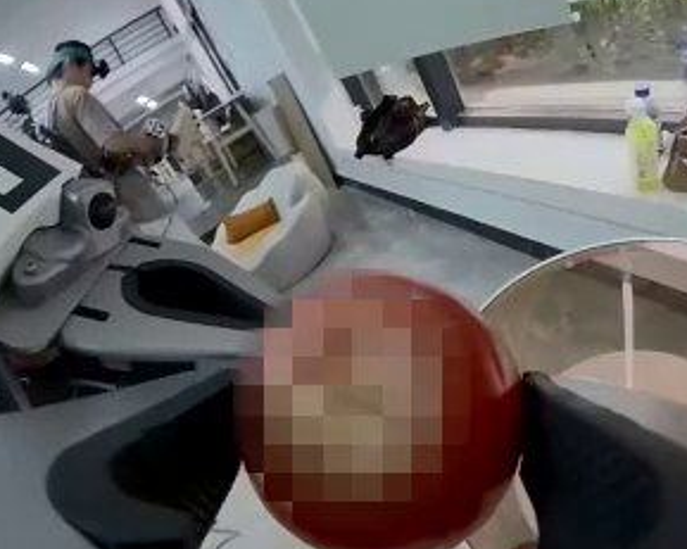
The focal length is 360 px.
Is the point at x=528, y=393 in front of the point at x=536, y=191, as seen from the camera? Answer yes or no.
yes
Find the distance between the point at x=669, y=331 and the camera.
57.9 centimeters
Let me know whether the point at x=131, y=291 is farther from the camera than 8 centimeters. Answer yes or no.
yes
